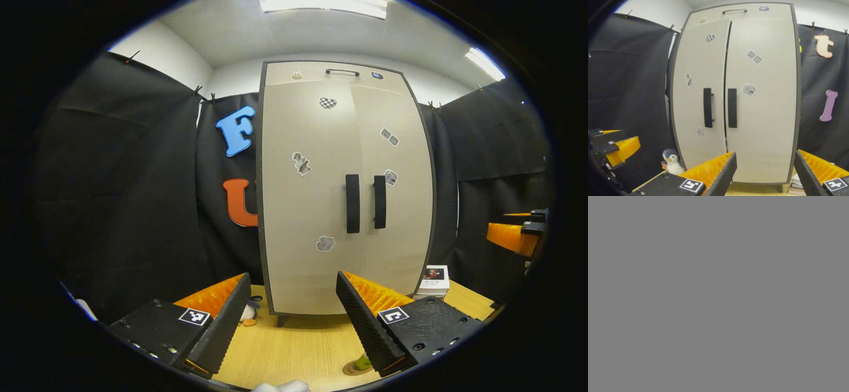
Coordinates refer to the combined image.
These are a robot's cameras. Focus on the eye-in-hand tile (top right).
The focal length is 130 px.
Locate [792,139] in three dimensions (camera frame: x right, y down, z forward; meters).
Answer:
(0.256, 0.172, 0.370)

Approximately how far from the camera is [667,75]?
1.164 m

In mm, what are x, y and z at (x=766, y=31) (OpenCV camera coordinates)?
(155, -294, 390)

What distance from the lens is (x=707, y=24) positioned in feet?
1.607

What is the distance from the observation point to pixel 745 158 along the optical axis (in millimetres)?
435

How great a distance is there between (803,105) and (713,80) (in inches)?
30.12

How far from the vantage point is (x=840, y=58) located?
0.638m

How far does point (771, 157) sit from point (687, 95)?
433 mm

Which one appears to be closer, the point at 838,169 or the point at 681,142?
the point at 838,169

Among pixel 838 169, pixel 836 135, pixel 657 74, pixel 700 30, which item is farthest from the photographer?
pixel 657 74

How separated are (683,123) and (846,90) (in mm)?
1209

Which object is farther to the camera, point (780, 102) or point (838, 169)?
point (780, 102)

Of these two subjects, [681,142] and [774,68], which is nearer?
[774,68]

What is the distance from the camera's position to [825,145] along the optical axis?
2.292ft

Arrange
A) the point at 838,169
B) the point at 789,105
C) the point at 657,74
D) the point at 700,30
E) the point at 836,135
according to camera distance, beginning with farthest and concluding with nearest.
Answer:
the point at 657,74, the point at 836,135, the point at 700,30, the point at 789,105, the point at 838,169

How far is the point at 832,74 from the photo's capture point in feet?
2.246

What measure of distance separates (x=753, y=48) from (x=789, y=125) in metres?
0.339

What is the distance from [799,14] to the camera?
2.599 feet

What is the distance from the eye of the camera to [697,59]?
19.44 inches

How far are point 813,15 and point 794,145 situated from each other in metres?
1.388

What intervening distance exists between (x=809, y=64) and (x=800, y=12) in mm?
701

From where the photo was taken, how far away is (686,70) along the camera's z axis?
1.687 ft

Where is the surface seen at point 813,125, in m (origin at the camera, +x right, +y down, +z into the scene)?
(0.743, 0.254, 0.762)
